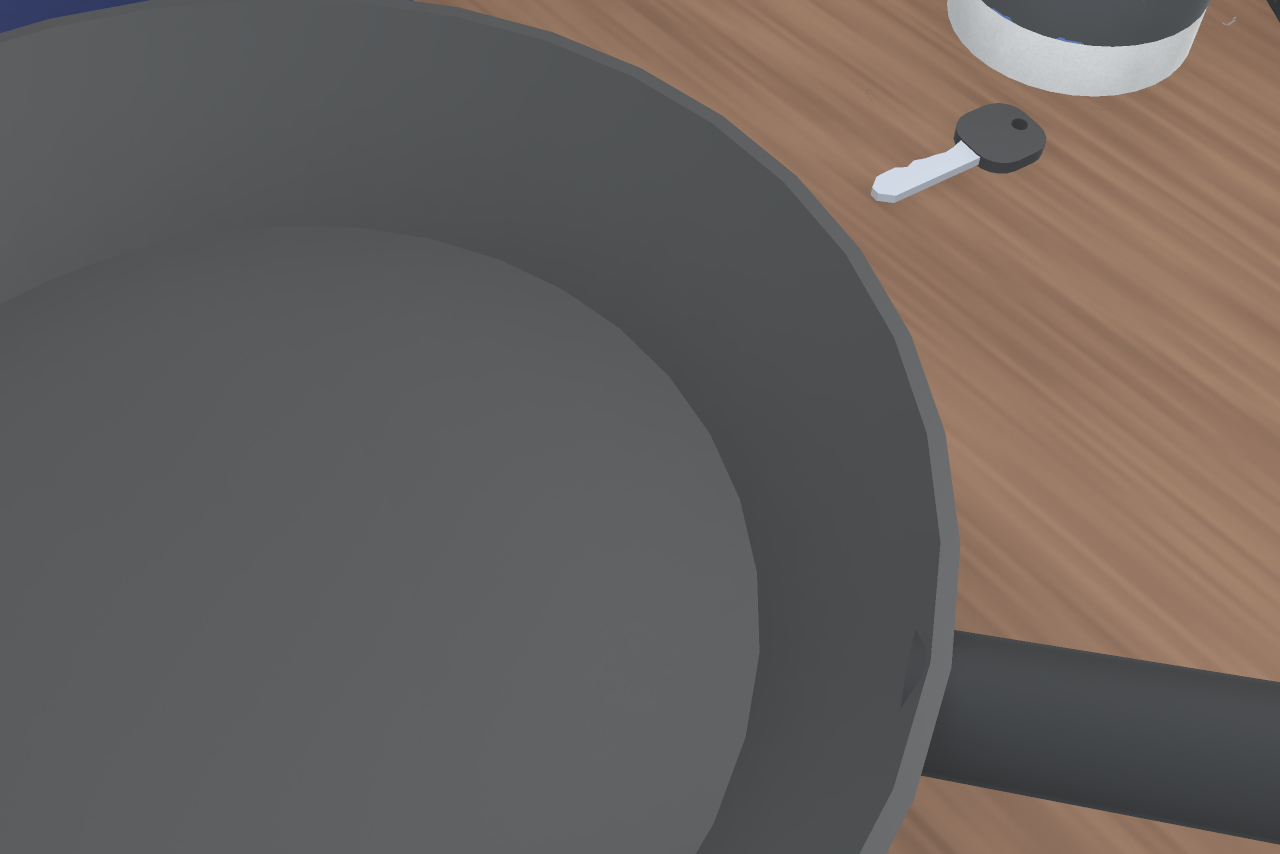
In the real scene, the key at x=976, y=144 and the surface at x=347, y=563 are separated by 17.5 cm, point to point.
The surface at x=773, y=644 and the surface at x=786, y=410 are 4.3 cm apart.
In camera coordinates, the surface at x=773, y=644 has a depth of 24.3 cm.
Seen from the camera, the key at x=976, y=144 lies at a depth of 32.6 cm.
